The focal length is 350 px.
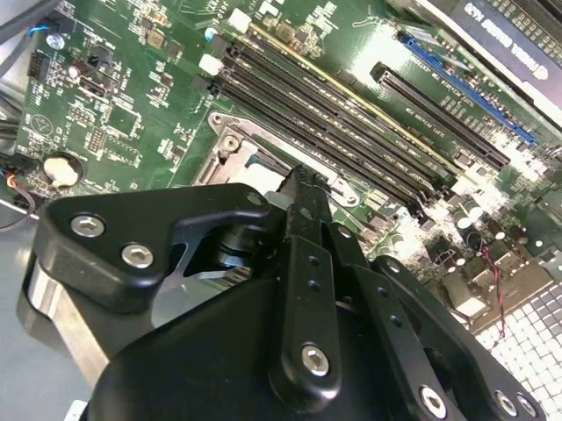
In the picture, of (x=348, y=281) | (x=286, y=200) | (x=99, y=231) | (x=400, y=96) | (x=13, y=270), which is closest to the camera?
(x=99, y=231)

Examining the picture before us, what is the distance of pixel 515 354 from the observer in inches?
7.99

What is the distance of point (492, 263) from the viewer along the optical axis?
0.681ft

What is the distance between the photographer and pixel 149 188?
8.64 inches

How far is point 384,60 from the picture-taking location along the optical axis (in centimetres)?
17.2

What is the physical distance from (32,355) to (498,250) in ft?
0.90

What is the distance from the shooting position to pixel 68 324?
0.07 metres

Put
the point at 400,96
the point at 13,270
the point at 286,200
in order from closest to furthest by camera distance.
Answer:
the point at 286,200
the point at 400,96
the point at 13,270

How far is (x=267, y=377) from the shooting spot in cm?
6.3

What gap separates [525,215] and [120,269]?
24.1 cm

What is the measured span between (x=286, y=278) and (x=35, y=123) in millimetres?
194

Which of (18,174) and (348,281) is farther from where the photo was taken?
(18,174)

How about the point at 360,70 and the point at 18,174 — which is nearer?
the point at 360,70

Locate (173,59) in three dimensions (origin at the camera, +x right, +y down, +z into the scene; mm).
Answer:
(-54, -76, 176)

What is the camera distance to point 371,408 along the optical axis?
0.215ft

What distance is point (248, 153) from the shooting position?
0.638 ft

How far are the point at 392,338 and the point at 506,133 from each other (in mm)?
168

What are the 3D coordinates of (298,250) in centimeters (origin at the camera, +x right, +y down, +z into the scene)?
(0.5, 1.1, 9.3)

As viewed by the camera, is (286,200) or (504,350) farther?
(504,350)

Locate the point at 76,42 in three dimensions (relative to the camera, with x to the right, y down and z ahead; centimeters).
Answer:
(-10.2, -8.4, 17.3)

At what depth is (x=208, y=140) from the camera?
200 millimetres

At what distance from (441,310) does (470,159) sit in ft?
0.42

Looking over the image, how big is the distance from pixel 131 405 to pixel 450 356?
0.08 meters
